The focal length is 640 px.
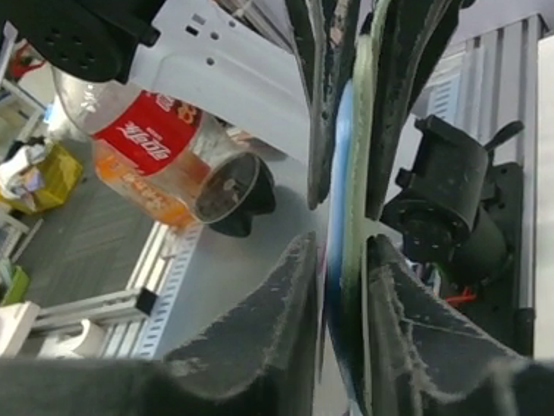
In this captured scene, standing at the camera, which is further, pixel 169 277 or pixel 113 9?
pixel 169 277

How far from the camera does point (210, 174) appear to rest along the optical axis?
0.774m

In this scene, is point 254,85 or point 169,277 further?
point 169,277

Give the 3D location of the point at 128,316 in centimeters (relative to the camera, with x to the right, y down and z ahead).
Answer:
(-18.7, 13.8, 84.9)

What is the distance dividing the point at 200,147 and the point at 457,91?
11.56 inches

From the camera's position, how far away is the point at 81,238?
3.148 meters

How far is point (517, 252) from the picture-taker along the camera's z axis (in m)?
0.510

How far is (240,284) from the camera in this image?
0.747 meters

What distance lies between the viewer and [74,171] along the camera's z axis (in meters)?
3.620

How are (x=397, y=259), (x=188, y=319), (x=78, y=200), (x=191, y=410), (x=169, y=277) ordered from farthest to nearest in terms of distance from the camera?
(x=78, y=200)
(x=169, y=277)
(x=188, y=319)
(x=397, y=259)
(x=191, y=410)

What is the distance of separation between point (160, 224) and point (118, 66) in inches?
22.99

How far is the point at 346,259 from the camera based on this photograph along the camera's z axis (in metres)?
0.124

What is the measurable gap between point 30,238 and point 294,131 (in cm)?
345.4

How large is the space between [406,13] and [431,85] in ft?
2.009

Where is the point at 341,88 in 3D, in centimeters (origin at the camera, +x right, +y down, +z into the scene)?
(1.6, -2.8, 15.0)

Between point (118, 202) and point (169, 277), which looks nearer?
point (169, 277)

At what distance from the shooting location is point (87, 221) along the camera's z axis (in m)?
3.243

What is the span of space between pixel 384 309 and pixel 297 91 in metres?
0.332

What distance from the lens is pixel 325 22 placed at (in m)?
0.146

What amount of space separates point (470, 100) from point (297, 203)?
23.5cm

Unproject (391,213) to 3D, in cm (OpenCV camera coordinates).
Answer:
(8.2, 0.4, 44.4)

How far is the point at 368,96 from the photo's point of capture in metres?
0.132

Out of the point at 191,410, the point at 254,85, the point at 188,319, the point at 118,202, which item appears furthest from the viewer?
the point at 118,202
